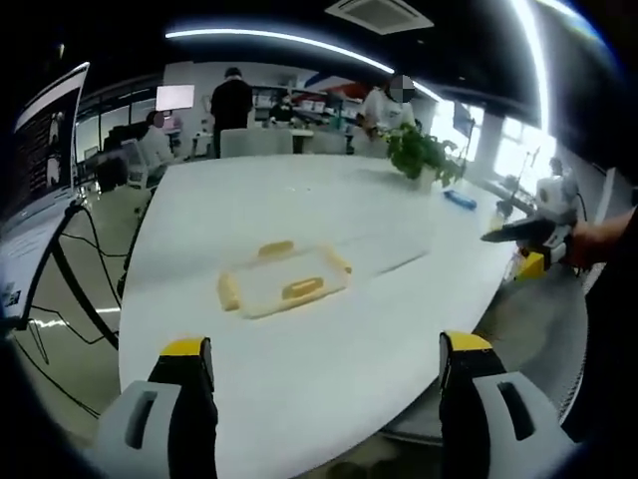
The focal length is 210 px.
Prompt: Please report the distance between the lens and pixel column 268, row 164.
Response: 928 millimeters

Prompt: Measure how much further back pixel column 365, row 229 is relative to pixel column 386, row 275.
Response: 136 millimeters

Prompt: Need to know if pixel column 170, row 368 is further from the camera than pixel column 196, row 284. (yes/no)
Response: no

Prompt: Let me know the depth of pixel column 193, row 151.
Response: 2455 millimeters

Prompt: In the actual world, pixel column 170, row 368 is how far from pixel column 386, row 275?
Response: 345 millimeters

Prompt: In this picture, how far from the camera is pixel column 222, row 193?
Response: 580 millimeters

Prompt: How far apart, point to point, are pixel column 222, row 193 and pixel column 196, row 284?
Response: 388 millimeters

